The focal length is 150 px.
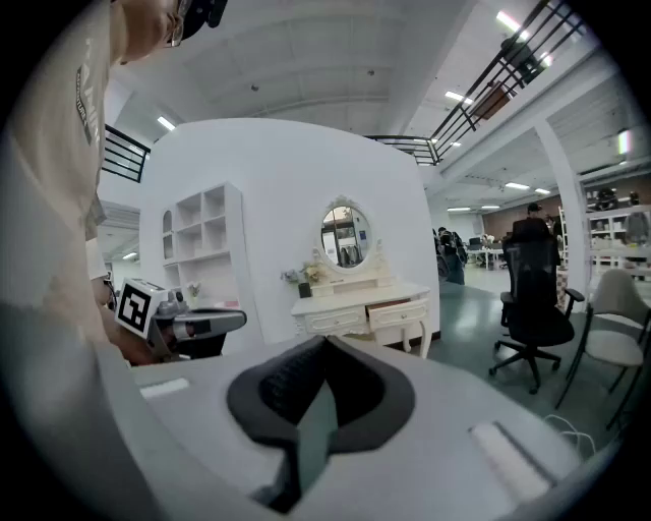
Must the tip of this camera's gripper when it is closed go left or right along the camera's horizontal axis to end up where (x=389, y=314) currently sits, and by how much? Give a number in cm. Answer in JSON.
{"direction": "right", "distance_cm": 40.3}

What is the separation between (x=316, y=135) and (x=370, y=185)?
0.844 meters

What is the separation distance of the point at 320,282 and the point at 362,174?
116.4cm

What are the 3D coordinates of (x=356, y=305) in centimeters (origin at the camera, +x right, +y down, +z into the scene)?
(20.7, 31.8, 102.9)

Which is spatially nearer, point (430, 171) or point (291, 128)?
point (291, 128)

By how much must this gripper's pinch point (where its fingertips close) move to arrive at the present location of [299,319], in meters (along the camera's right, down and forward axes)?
(-0.183, 0.363, 0.923)

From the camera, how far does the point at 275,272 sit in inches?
58.92

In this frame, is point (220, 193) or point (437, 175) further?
point (437, 175)

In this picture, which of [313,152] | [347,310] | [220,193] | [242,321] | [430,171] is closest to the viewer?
[242,321]

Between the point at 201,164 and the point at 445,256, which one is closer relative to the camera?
the point at 201,164

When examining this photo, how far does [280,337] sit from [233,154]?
2204mm

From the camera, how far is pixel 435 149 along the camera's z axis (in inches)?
113.16

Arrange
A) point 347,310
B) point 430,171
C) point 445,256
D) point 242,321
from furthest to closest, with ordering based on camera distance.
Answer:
point 445,256, point 430,171, point 347,310, point 242,321

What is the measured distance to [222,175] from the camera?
1.485m

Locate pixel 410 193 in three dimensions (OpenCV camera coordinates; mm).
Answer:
(883, -697, 1431)

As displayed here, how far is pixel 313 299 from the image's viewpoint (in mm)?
1264

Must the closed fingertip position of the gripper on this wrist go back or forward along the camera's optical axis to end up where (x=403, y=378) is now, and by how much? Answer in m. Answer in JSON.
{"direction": "back", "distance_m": 0.051}

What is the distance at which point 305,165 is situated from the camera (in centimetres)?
145.1

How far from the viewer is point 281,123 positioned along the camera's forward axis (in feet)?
4.748

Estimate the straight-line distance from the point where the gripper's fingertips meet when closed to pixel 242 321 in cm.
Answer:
17.5

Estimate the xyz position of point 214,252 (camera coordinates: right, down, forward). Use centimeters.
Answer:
(-104.9, -6.5, 124.7)

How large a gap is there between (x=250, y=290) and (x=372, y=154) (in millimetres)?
1946

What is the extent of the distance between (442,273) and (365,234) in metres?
3.287

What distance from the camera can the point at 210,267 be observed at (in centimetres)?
142.9

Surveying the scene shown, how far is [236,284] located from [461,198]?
243.96 inches

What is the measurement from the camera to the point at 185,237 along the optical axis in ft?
4.248

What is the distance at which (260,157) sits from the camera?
1.466 meters
